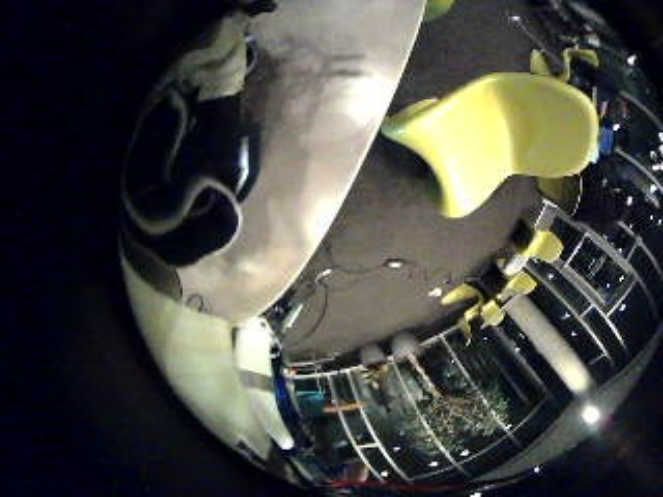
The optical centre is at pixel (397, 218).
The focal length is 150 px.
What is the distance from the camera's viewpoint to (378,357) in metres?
1.99

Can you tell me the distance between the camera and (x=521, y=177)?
59.63 inches

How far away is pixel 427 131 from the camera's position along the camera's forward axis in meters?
0.43

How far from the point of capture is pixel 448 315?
2865 mm

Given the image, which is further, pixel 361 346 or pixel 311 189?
pixel 361 346

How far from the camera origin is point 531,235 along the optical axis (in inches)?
70.60

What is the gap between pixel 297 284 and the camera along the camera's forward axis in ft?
3.14

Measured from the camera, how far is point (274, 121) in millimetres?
81

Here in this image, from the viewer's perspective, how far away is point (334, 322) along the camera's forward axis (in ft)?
4.95

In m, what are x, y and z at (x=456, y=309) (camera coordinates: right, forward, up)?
(1.240, 2.860, -1.906)

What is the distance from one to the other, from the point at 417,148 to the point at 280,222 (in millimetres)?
480

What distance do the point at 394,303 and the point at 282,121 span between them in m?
1.97

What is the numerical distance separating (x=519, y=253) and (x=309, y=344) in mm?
3343

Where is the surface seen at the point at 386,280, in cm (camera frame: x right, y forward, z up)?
(-11.0, 144.0, -59.7)

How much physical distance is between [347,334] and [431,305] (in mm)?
1323

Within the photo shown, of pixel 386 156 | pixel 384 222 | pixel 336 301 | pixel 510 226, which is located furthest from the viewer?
pixel 510 226

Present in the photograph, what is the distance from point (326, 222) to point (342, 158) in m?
0.06

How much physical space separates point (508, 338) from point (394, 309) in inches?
135.32

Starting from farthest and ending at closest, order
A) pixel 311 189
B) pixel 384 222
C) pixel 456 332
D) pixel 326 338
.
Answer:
pixel 456 332, pixel 326 338, pixel 384 222, pixel 311 189

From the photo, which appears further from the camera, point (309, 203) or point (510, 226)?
point (510, 226)

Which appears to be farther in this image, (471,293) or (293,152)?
(471,293)

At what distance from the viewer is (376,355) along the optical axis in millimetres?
2025

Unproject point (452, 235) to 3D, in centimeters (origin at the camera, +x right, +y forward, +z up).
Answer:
(54.1, 147.8, -15.9)
